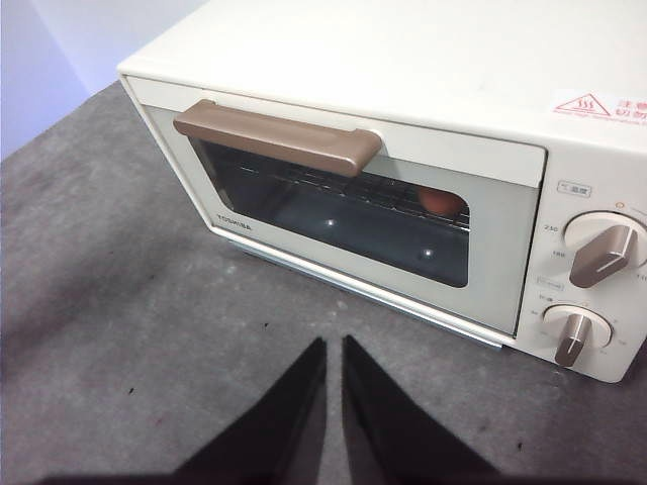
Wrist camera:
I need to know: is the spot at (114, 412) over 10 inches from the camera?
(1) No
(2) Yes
2
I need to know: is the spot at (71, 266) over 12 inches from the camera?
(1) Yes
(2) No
1
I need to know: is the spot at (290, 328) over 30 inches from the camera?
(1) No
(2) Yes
1
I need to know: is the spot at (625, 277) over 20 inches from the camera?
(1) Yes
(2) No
2
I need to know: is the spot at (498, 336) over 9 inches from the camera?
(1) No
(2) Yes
2
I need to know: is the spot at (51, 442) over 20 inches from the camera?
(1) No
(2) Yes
1
